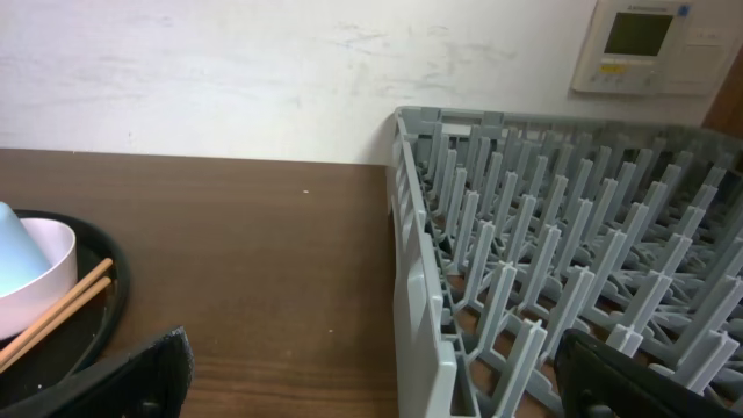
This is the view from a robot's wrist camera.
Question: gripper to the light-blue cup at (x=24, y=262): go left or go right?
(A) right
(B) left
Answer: (B) left

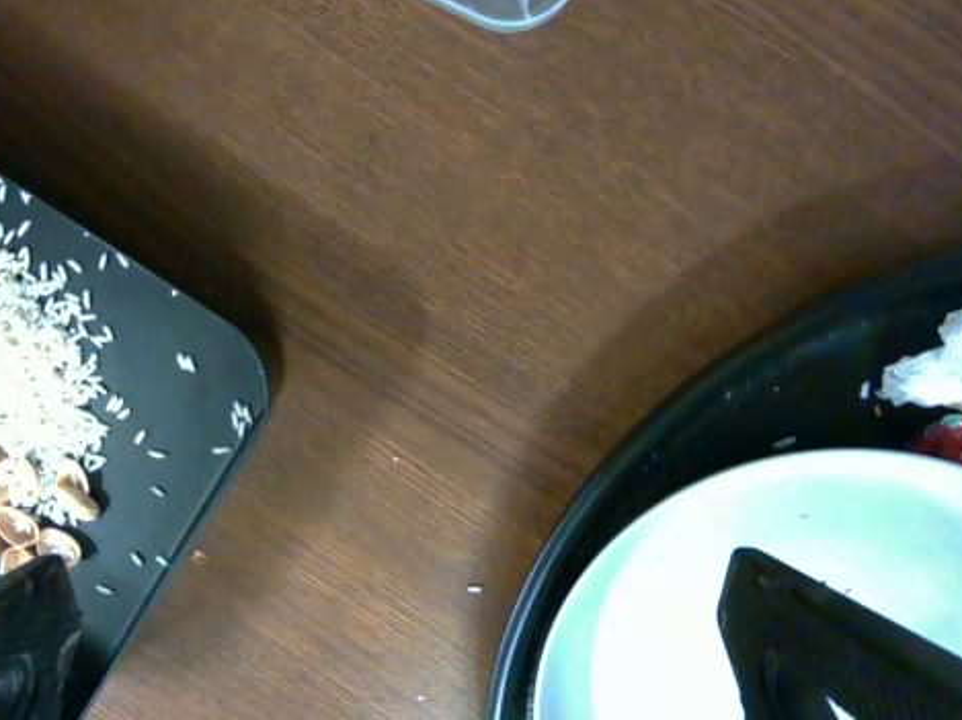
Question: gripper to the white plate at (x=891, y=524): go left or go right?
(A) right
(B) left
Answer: (A) right

